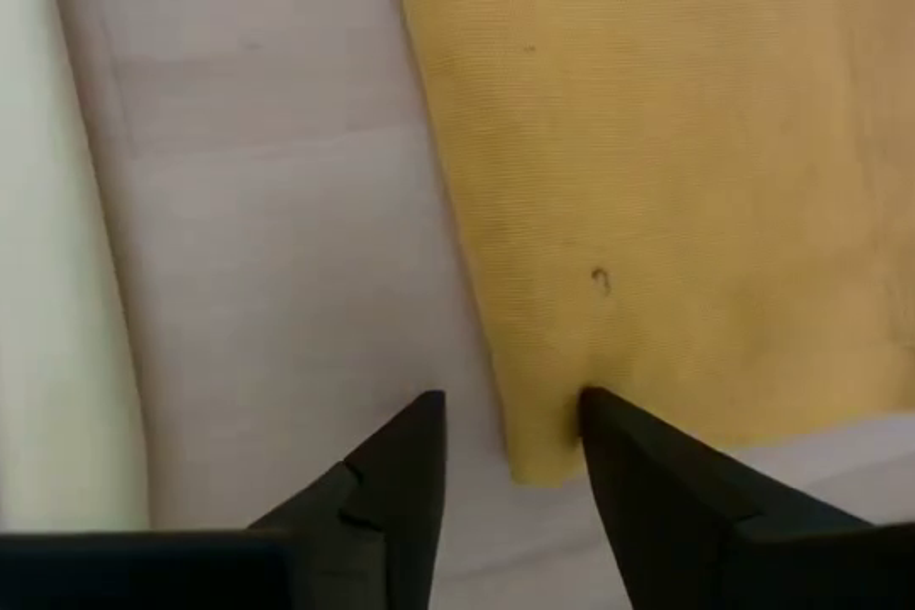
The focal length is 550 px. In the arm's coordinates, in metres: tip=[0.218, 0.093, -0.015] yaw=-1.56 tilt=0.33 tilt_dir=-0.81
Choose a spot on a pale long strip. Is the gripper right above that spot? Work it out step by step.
Pale long strip: at (49, 288)
Spot straight below the gripper: (506, 403)
Offset right in the image ≈ -0.078 m
Offset up in the image ≈ 0.026 m
Image right, in the arm's axes = (cos(yaw), sin(yaw)) = (cos(-1.56), sin(-1.56)) = (0.011, -1.000)
Image up, in the arm's axes = (-sin(yaw), cos(yaw)) = (1.000, 0.011)
Move = offset right × image right + offset up × image up = -0.078 × (0.011, -1.000) + 0.026 × (1.000, 0.011) = (0.025, 0.078) m
New position = tip + move = (0.218, 0.093) + (0.025, 0.078) = (0.243, 0.171) m
Length of the move = √(0.025² + 0.078²) = 0.082 m
Lined up (within 0.02 m)? 0.082 ≥ 0.02, so no
